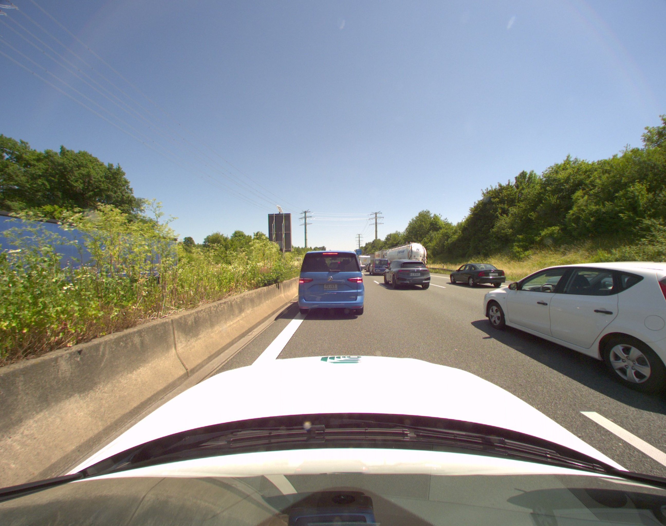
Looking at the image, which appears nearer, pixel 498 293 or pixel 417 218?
pixel 498 293

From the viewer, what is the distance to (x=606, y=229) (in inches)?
809

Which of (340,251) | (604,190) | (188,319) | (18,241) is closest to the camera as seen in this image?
(188,319)

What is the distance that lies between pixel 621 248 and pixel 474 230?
22.8 metres

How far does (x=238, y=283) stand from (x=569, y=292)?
7137 millimetres

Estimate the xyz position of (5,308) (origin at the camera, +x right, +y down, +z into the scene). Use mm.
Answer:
(-2719, 376, 2042)

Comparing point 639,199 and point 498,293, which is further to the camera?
point 639,199

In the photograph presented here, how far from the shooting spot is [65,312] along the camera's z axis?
223 centimetres

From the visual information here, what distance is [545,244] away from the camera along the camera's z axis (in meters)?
25.4

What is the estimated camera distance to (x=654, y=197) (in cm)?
1798

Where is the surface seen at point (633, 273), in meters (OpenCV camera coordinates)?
(3.61, 0.15, 3.04)

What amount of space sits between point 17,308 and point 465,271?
17.2 m

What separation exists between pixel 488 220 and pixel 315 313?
3657 centimetres

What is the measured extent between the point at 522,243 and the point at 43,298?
3442cm

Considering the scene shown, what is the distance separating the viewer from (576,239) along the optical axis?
2308 cm

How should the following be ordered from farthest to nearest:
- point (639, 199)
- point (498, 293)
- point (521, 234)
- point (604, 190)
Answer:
1. point (521, 234)
2. point (604, 190)
3. point (639, 199)
4. point (498, 293)

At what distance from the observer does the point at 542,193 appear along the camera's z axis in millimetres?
30606

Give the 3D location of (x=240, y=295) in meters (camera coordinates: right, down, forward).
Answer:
(-2.26, 0.78, 5.82)

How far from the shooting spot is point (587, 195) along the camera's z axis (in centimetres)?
2335

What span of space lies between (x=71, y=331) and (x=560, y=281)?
6.37 m

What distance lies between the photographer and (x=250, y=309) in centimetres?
620

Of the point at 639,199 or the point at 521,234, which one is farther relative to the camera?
the point at 521,234

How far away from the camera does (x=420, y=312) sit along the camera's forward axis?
7.49m
